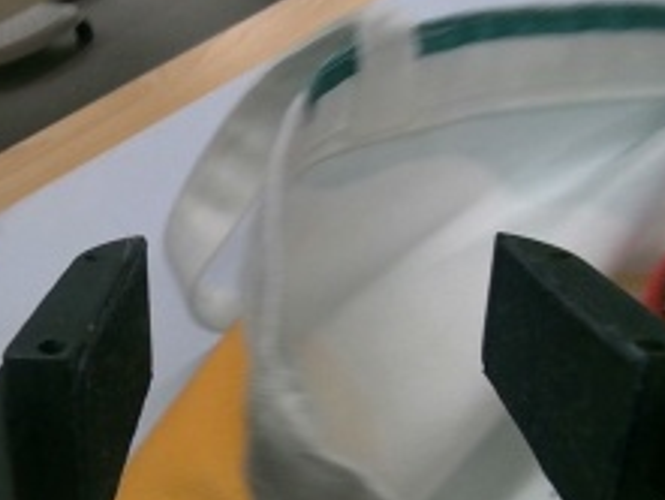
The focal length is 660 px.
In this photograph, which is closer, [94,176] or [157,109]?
[94,176]

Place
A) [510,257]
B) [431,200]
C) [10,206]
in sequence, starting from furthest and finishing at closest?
[10,206]
[431,200]
[510,257]

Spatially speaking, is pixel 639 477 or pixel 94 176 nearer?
pixel 639 477

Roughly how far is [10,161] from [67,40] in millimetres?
1532

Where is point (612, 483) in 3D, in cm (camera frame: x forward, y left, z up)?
(7.5, -3.0, -2.5)

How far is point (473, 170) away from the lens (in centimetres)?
22.4

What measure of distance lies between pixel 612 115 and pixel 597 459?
0.578 ft

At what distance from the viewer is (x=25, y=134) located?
1494 mm

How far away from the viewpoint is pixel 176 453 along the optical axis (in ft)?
0.649

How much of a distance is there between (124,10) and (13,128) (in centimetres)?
52.3

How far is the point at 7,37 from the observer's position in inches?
63.64

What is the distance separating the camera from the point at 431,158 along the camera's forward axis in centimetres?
21.6

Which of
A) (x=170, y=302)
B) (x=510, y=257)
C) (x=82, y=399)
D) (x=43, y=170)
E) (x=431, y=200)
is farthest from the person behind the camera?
(x=43, y=170)

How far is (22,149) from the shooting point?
1.426 feet

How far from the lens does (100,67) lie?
163.5 centimetres

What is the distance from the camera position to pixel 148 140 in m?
0.383

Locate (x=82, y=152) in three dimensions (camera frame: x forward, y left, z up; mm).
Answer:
(420, 167, 66)

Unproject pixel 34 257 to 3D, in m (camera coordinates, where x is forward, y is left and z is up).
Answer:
(0.332, 0.159, -0.004)

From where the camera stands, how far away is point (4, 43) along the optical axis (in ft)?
5.286

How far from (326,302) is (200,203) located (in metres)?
0.059

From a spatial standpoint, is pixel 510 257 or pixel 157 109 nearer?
pixel 510 257

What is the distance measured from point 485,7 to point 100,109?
0.872 ft
